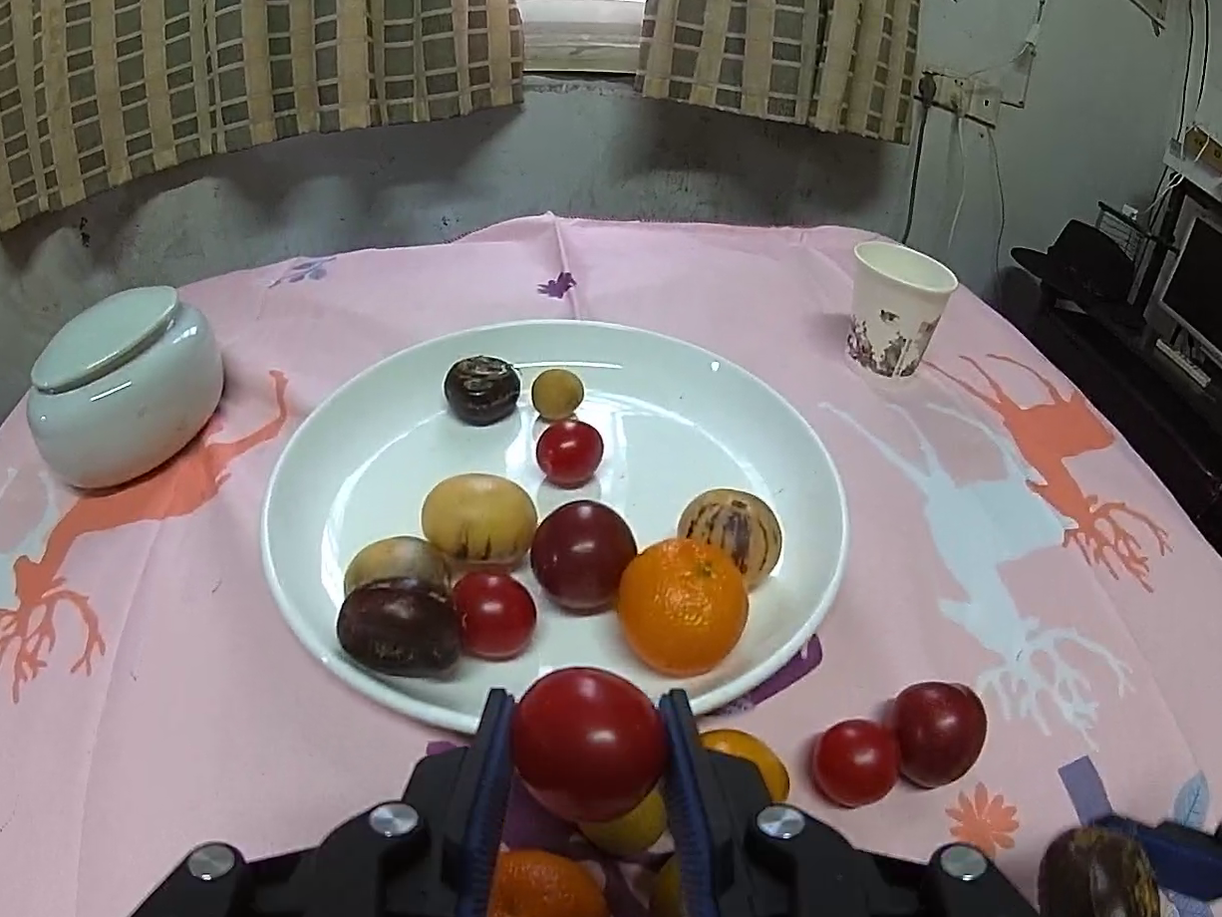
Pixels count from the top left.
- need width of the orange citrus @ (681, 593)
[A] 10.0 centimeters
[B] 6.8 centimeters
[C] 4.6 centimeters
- C
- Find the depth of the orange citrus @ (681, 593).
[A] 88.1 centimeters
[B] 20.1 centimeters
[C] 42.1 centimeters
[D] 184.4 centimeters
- B
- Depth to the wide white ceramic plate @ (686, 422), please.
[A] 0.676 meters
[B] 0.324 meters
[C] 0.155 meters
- B
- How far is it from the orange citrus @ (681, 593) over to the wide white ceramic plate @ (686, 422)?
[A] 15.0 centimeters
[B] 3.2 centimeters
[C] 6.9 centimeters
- A
